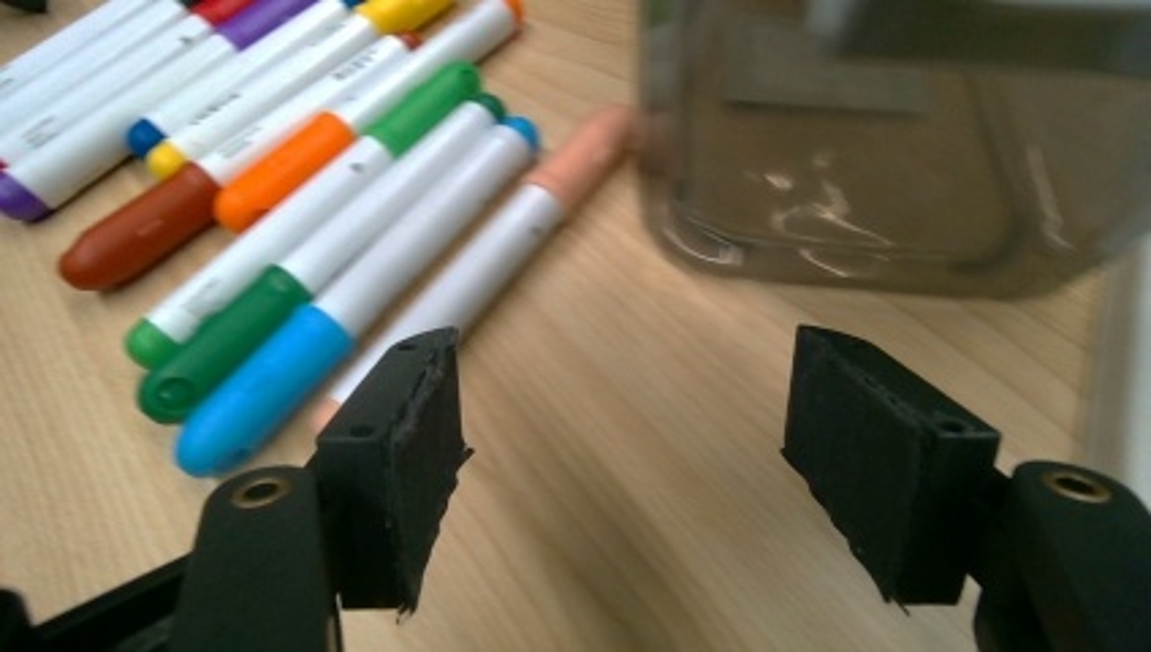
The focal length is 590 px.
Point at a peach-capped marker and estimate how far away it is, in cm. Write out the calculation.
Location: (565, 177)
Edge pixels: (457, 253), (499, 292)
Size in pixels = sqrt((499 - 457)^2 + (292 - 253)^2) = 57 px
Physical size ≈ 1.6 cm
Depth = focal length * physical size / size in pixels = 590 * 1.6 / 57 = 16.6 cm
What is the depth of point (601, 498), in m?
0.14
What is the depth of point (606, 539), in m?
0.14
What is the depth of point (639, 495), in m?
0.14
